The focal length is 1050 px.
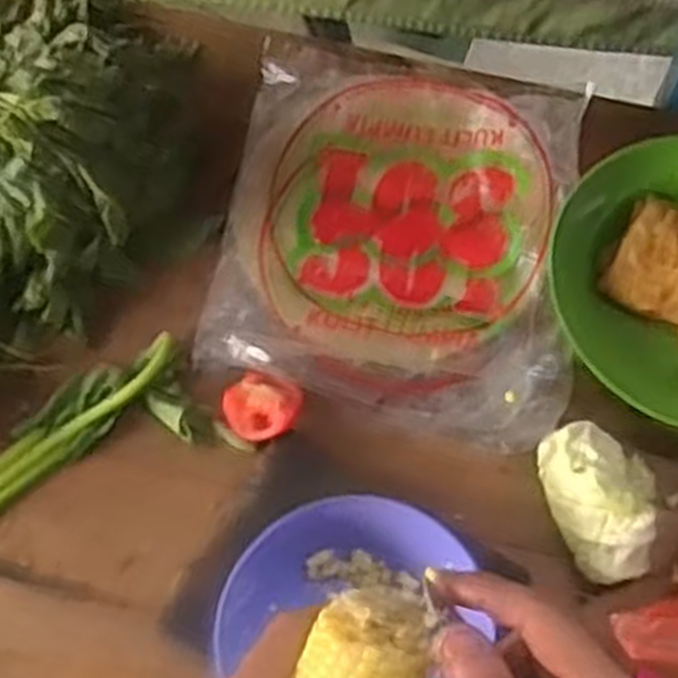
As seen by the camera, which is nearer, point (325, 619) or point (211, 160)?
point (325, 619)

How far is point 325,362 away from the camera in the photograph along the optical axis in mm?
693

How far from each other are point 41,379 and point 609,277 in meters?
0.391

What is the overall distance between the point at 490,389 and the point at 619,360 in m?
0.095

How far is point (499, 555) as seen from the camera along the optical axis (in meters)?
0.648

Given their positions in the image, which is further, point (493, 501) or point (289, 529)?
point (493, 501)

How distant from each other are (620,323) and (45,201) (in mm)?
390

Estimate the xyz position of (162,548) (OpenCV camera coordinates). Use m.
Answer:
(-0.108, 0.128, 0.654)

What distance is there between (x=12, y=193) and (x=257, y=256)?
6.48 inches

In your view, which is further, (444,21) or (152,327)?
(444,21)

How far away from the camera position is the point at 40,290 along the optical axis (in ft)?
2.291

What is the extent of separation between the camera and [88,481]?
669 mm

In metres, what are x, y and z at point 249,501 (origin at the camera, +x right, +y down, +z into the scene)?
(-0.055, 0.100, 0.652)

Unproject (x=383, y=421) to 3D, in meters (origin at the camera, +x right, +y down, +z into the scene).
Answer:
(0.029, 0.054, 0.683)

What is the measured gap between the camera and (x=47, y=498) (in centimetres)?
66.5

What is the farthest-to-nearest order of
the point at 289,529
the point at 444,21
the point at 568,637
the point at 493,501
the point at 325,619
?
the point at 444,21 → the point at 493,501 → the point at 289,529 → the point at 325,619 → the point at 568,637

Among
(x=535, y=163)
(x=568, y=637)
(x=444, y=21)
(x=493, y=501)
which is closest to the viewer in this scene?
(x=568, y=637)

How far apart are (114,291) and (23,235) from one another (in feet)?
0.233

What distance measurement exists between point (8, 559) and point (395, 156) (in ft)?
1.235

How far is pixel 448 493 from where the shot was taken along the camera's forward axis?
66.8 centimetres

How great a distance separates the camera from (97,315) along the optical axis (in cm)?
71.8

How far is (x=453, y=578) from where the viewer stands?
0.394 m

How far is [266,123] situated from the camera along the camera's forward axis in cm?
77.0
